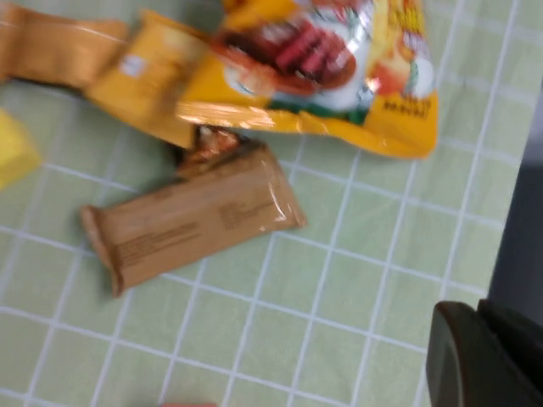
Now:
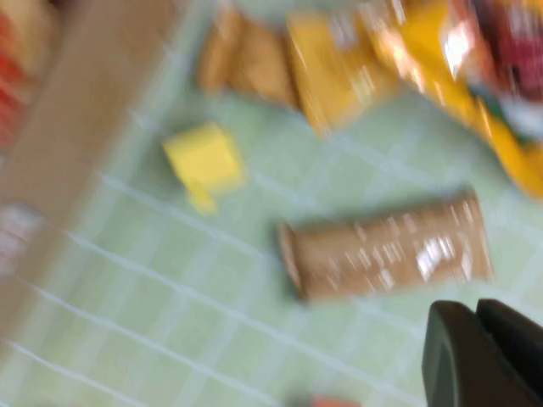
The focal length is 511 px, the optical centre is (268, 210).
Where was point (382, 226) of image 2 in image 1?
[186, 190]
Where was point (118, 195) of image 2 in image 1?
out of view
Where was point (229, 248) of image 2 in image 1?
[34, 248]
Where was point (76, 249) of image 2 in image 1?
out of view
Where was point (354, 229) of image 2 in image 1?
[160, 196]
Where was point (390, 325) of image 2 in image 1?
[221, 298]
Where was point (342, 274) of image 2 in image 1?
[154, 245]
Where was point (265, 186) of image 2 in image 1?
[65, 178]
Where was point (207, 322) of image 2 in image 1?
[18, 337]
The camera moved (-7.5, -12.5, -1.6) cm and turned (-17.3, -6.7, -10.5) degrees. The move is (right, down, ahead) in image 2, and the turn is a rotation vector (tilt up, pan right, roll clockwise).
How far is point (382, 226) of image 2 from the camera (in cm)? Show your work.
Match in image 1: (186, 190)
Lens distortion: small
Without the rotation = (186, 190) rotated by (17.3, 6.7, 10.5) degrees = (263, 20)
Shift in y = 20 - 226 = -206 px
Pixels from centre = 20 - 210 = -190 px
Depth = (focal length * move down - pixels from centre * move ahead) / shift = (511 * (-12.5) - (-190) * (-1.6)) / (-206) = (-6387.5 - 304) / (-206) = -6691.5 / (-206) = 32.5 cm
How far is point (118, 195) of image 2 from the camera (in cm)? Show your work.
Match in image 1: out of view, so can't triangulate
Estimated depth ≈ 33.6 cm
